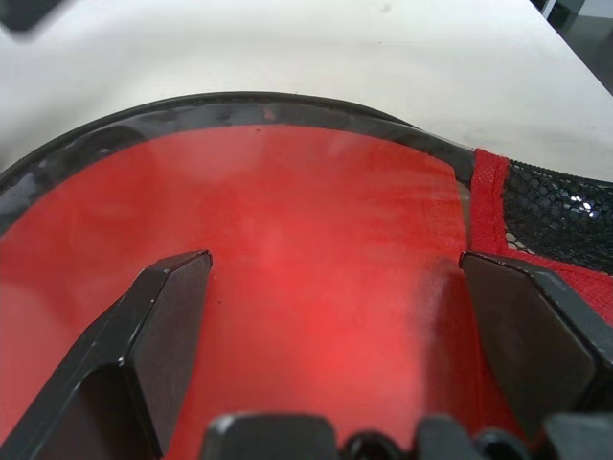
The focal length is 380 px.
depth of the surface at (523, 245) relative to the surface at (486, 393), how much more 2.8 centimeters
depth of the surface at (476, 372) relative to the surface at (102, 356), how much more 3.2 centimeters
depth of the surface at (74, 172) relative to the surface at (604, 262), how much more 2.3 centimeters
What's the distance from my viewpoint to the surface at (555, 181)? 12.4 centimeters
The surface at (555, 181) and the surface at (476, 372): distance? 7.4 centimeters
